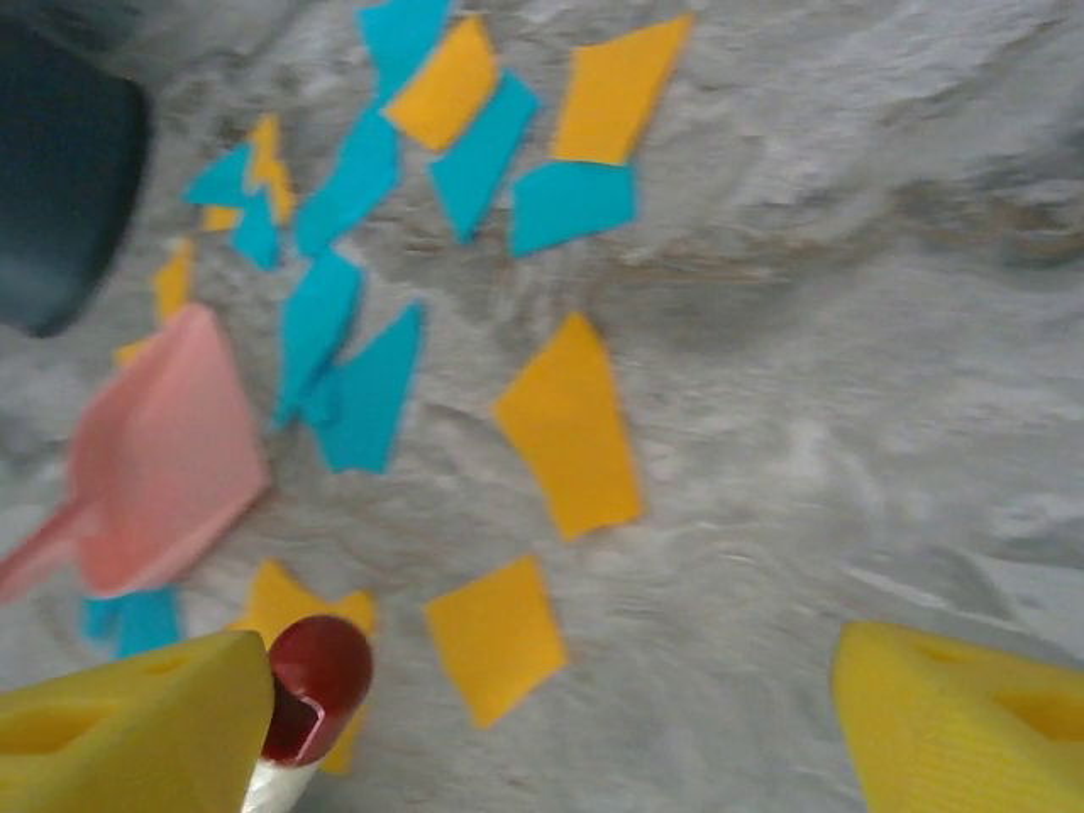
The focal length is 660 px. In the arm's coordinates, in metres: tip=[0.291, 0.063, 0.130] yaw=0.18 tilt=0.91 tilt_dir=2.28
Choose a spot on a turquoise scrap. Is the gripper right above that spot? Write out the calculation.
Turquoise scrap: pixel (468, 173)
Spot straight below the gripper: (777, 634)
Error right in the picture ≈ -0.110 m
Error up in the picture ≈ 0.198 m
Picture right, in the arm's axes = (cos(yaw), sin(yaw)) = (cos(0.18), sin(0.18)) = (0.984, 0.179)
Picture up, in the arm's axes = (-sin(yaw), cos(yaw)) = (-0.179, 0.984)
Move = error right × picture right + error up × picture up = -0.110 × (0.984, 0.179) + 0.198 × (-0.179, 0.984) = (-0.144, 0.175) m
Goal = tip + move = (0.291, 0.063) + (-0.144, 0.175) = (0.147, 0.238) m
Distance to move = √((-0.144)² + 0.175²) = 0.227 m
Lined up (within 0.02 m)? 0.227 ≥ 0.02, so no
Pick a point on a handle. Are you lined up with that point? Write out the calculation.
Handle: pixel (46, 549)
Spot straight below the gripper: (777, 634)
Error right in the picture ≈ -0.401 m
Error up in the picture ≈ 0.050 m
Picture right, in the arm's axes = (cos(yaw), sin(yaw)) = (cos(0.18), sin(0.18)) = (0.984, 0.179)
Picture up, in the arm's axes = (-sin(yaw), cos(yaw)) = (-0.179, 0.984)
Move = error right × picture right + error up × picture up = -0.401 × (0.984, 0.179) + 0.050 × (-0.179, 0.984) = (-0.404, -0.023) m
Goal = tip + move = (0.291, 0.063) + (-0.404, -0.023) = (-0.113, 0.040) m
Distance to move = √((-0.404)² + (-0.023)²) = 0.405 m
Lined up (within 0.02 m)? 0.405 ≥ 0.02, so no
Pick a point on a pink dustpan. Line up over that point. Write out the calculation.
Pink dustpan: pixel (166, 466)
Spot straight below the gripper: (777, 634)
Error right in the picture ≈ -0.344 m
Error up in the picture ≈ 0.096 m
Picture right, in the arm's axes = (cos(yaw), sin(yaw)) = (cos(0.18), sin(0.18)) = (0.984, 0.179)
Picture up, in the arm's axes = (-sin(yaw), cos(yaw)) = (-0.179, 0.984)
Move = error right × picture right + error up × picture up = -0.344 × (0.984, 0.179) + 0.096 × (-0.179, 0.984) = (-0.356, 0.033) m
Goal = tip + move = (0.291, 0.063) + (-0.356, 0.033) = (-0.065, 0.096) m
Distance to move = √((-0.356)² + 0.033²) = 0.358 m
Lined up before the move (within 0.02 m)? 0.358 ≥ 0.02, so no
